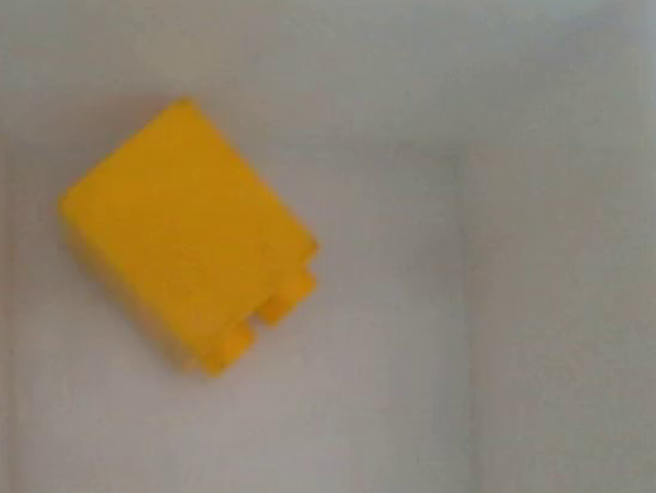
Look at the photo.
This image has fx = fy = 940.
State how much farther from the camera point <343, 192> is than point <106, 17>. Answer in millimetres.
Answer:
68 mm
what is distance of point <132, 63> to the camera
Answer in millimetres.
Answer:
155 mm
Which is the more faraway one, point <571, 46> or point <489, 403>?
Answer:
point <489, 403>
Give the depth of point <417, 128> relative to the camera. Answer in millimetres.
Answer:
194 mm
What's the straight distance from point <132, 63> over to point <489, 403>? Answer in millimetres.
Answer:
102 mm
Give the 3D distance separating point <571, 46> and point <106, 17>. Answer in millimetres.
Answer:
75 mm
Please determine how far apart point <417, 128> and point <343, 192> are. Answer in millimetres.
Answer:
24 mm
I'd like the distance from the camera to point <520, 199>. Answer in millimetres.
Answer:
185 mm
